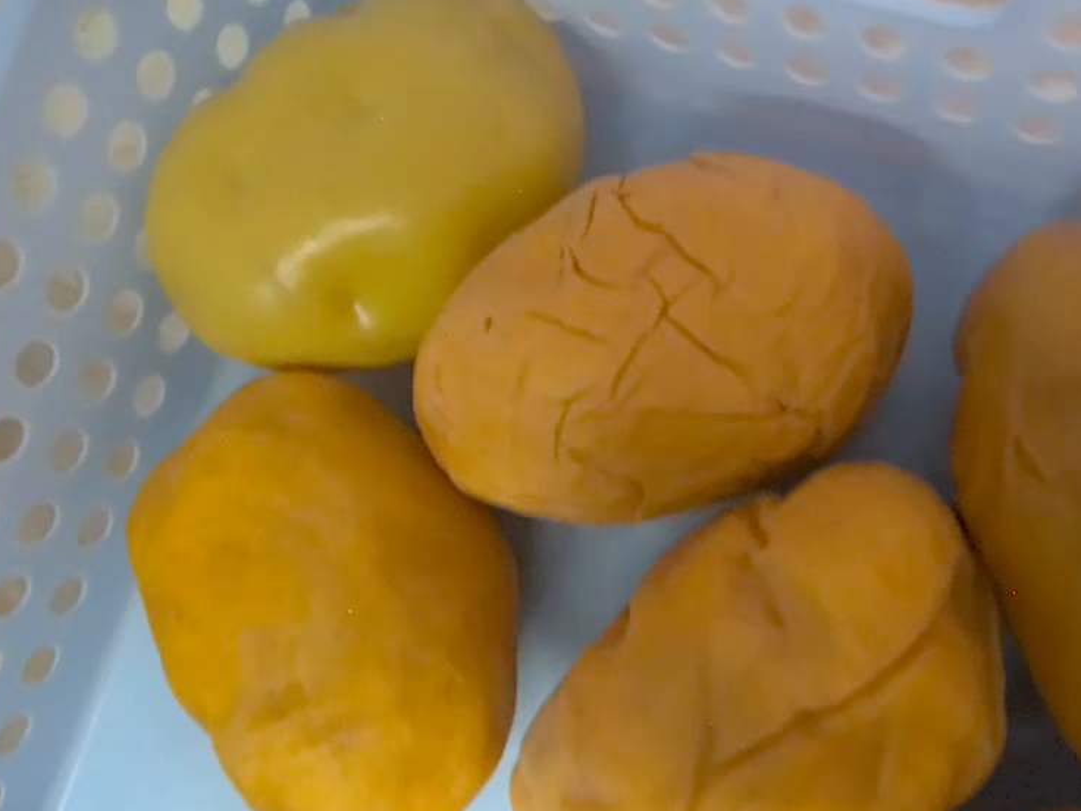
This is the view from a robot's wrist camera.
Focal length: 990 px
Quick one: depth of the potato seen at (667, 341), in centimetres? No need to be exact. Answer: About 16 cm from the camera.
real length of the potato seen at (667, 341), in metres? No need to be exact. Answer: Around 0.09 m long.
